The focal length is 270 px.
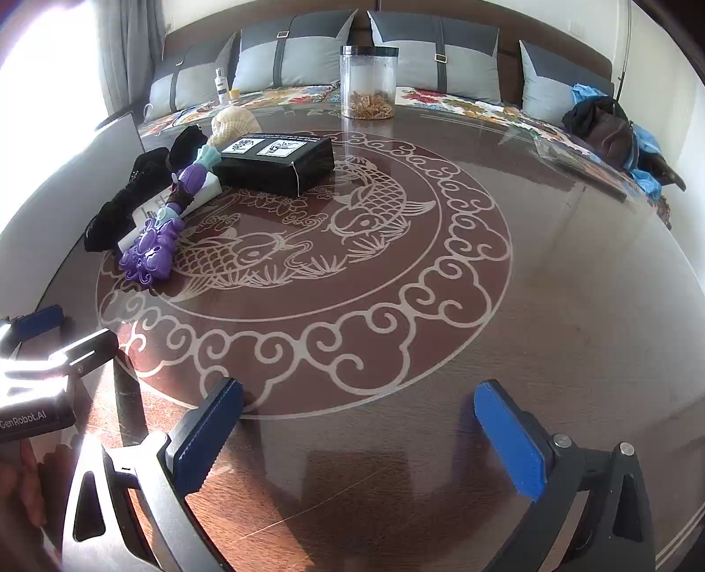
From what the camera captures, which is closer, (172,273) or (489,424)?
(489,424)

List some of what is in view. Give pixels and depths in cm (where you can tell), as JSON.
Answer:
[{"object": "clear jar", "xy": [369, 82]}, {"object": "big round table", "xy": [552, 281], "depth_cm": 15.2}]

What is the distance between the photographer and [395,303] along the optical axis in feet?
0.468

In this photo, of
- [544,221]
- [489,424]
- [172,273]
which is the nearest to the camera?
[489,424]

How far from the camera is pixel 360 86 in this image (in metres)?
0.324

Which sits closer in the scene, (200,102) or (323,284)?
(323,284)

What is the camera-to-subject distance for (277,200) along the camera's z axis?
0.680ft

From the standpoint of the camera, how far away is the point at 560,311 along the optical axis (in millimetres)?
137

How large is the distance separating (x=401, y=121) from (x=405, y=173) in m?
0.179

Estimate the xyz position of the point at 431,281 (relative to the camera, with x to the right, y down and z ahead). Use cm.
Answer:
(4.5, -0.3, 15.2)

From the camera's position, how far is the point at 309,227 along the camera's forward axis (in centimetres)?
18.4

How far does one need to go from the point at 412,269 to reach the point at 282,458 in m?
0.121

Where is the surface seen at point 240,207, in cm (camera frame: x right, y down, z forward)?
(-9.1, -6.5, 20.4)

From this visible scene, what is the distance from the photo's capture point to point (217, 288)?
151mm

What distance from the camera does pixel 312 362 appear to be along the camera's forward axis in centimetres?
12.2

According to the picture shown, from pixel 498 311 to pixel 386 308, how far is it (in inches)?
2.56

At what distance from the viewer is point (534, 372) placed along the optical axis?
11.4cm
